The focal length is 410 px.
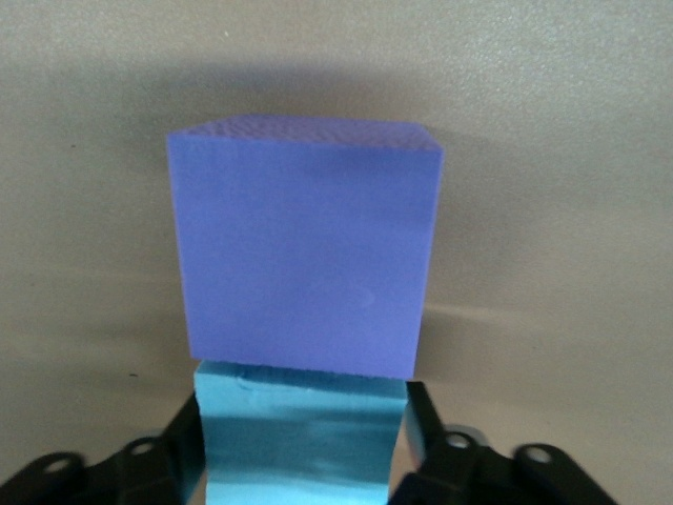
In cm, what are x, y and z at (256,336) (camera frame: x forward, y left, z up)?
(10.8, 2.2, -2.2)

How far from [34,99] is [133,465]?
0.133m

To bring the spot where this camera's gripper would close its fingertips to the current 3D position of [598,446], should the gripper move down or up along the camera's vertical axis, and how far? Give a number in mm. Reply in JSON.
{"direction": "down", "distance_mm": 30}

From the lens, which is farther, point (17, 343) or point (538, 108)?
point (17, 343)

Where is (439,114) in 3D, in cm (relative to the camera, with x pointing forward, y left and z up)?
(13.6, -3.4, 4.7)

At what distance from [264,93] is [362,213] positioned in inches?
2.88

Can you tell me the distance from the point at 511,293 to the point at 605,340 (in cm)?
4.6

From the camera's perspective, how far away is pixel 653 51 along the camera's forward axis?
12.4 centimetres

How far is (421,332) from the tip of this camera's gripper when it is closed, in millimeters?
53

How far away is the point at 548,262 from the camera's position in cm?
15.4

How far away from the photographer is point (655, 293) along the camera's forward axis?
0.155 meters

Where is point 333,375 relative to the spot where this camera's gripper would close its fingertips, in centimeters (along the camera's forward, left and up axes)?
(-4.2, -0.9, 2.4)

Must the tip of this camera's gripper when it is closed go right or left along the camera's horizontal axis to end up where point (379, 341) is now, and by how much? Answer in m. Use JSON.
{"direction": "right", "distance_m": 0.021}

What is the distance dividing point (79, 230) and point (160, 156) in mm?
51

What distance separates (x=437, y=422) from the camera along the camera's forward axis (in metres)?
0.126

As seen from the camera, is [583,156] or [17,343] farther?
[17,343]

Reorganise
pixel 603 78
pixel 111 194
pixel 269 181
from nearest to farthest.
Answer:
pixel 269 181 < pixel 603 78 < pixel 111 194

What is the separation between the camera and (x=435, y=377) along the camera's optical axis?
0.180m

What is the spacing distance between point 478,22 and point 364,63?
1.46 inches

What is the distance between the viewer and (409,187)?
0.086 metres

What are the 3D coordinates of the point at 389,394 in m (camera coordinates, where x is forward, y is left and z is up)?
(0.118, -0.015, -0.040)

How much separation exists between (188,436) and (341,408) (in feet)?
0.153

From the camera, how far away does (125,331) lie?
0.610 feet

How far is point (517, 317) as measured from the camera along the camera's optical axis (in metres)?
0.164

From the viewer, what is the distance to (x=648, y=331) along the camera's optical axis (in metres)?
0.162

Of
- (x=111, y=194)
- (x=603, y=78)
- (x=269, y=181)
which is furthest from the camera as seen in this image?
(x=111, y=194)

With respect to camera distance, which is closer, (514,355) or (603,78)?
(603,78)
